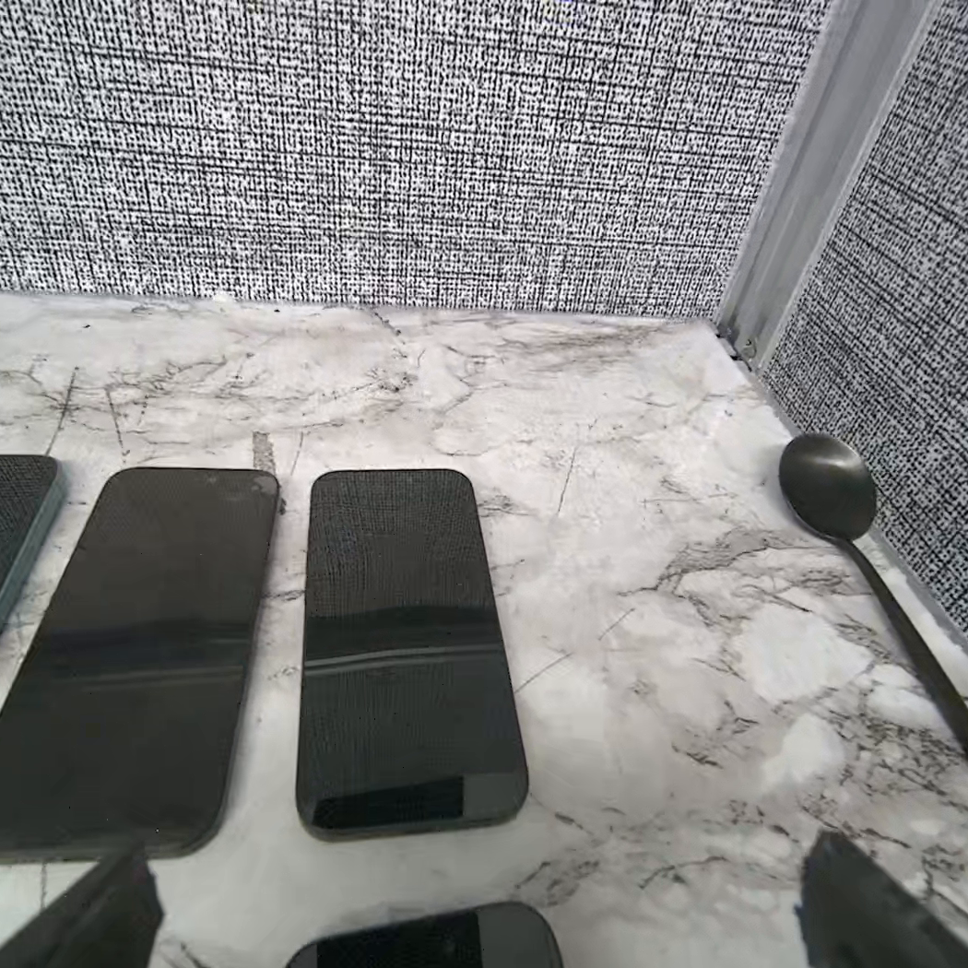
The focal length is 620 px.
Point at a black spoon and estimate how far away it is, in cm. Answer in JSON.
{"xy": [825, 478], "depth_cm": 28.9}
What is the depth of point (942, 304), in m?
0.338
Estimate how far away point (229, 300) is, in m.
0.387
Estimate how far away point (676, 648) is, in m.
0.241
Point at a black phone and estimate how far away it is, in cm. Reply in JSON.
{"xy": [413, 758], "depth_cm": 19.4}
